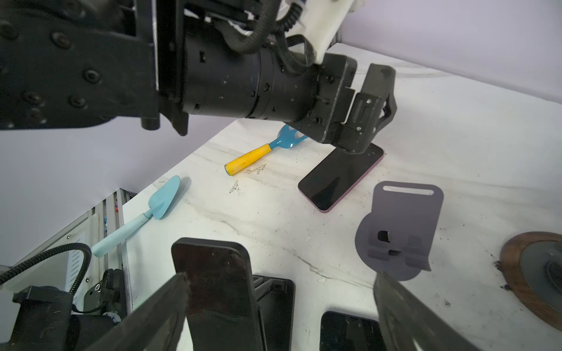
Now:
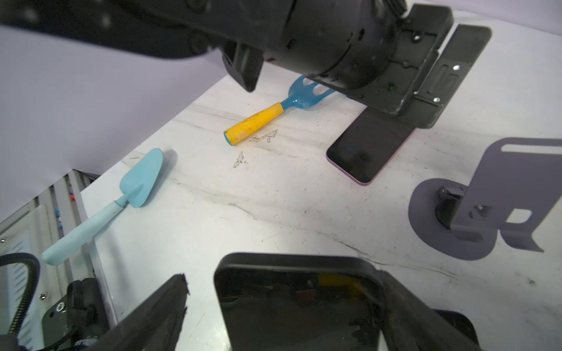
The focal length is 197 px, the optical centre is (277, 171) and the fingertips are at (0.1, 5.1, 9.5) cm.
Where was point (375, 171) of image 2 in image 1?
[333, 201]
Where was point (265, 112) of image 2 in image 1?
[256, 150]
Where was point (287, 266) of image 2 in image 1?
[205, 244]
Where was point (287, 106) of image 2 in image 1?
[274, 146]
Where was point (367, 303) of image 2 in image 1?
[243, 267]
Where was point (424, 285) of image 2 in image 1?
[357, 298]
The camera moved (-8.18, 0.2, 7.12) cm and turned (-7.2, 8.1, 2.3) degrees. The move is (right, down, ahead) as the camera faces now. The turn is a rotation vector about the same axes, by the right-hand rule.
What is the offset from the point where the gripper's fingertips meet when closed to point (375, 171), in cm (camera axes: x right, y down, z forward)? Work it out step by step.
Same point in image 1: (333, 201)
Lens distortion: small
With the camera's turn undone = (333, 201) rotated by (7.2, -8.1, -2.3) degrees = (304, 174)
Parallax in x = 304 - 375 = -71 px
Pixels from centre = 304 - 277 = 27 px
Depth = (focal length · move right - pixels from centre · move ahead) / parallax = (197 · (-8.18) - 27 · 7.12) / (-71) = (-1611.46 - 192.24) / (-71) = -1803.7 / (-71) = 25.4 cm
Right of the camera = (x - centre x) · depth / focal length = (375 - 277) · 25.4 / 197 = 12.6 cm
Down from the camera = (y - centre y) · depth / focal length = (171 - 171) · 25.4 / 197 = 0.0 cm
From the fingertips = (right, down, depth) - fingertips = (12.6, 0.0, 25.4) - (0.1, 5.1, 9.5) = (12.5, -5.1, 15.9) cm
Would closing now pinch that exact spot? no
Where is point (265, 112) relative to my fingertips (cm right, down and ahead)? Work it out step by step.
Same point in image 1: (256, 150)
Lens distortion: small
With the camera's turn undone = (256, 150) rotated by (7.2, -8.1, -2.3) degrees = (225, 125)
Parallax in x = 225 - 265 = -40 px
Pixels from centre = 225 - 277 = -52 px
Depth = (focal length · move right - pixels from centre · move ahead) / parallax = (197 · (-8.18) - (-52) · 7.12) / (-40) = (-1611.46 - (-370.24)) / (-40) = -1241.22 / (-40) = 31.0 cm
Right of the camera ≈ -1.9 cm
Down from the camera ≈ -8.7 cm
From the fingertips = (right, down, depth) - fingertips = (-1.9, -8.7, 31.0) - (0.1, 5.1, 9.5) = (-2.0, -13.8, 21.5) cm
Would closing now pinch that exact spot? no
